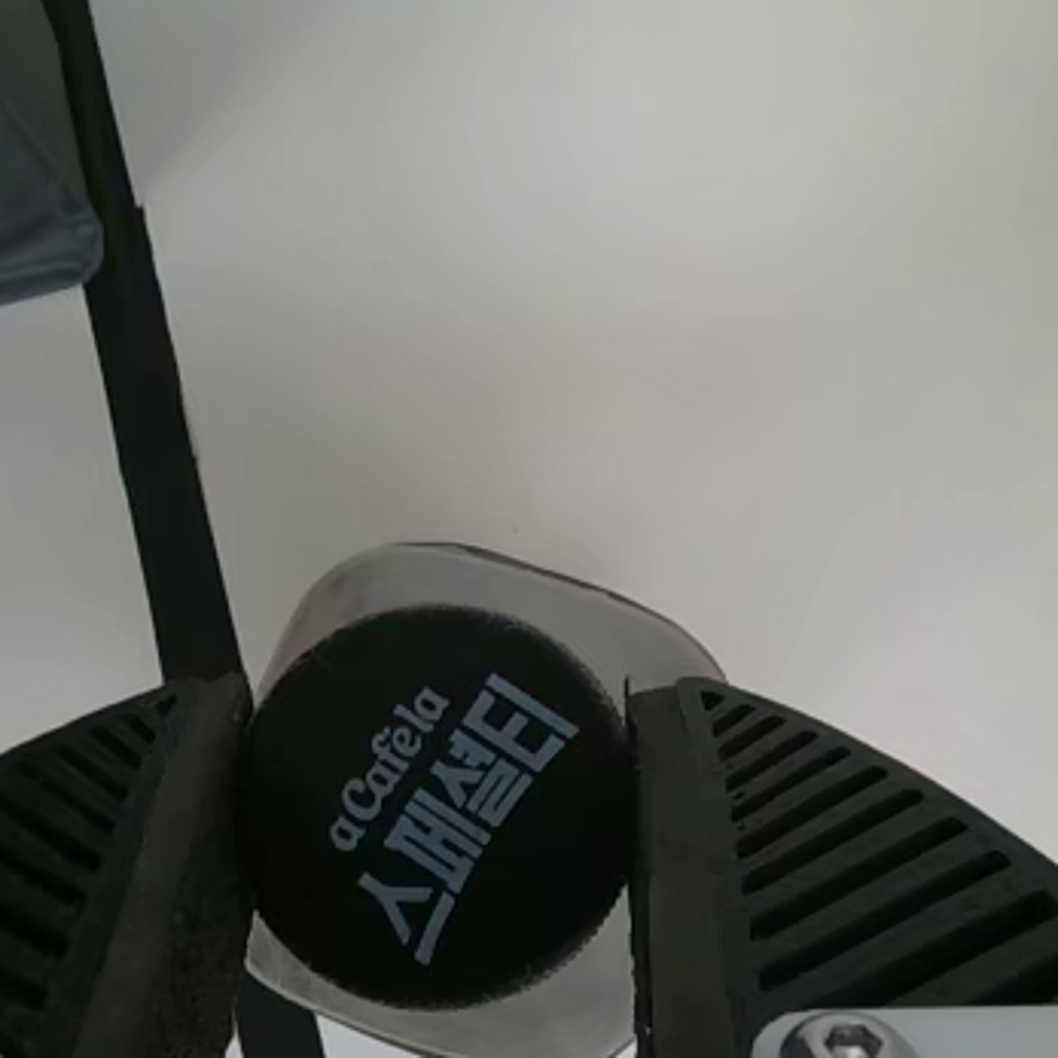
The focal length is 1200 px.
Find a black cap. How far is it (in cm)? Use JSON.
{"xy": [440, 769], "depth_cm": 10.9}
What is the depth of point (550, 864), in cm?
10.9
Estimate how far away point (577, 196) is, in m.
0.319
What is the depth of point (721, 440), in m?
0.307
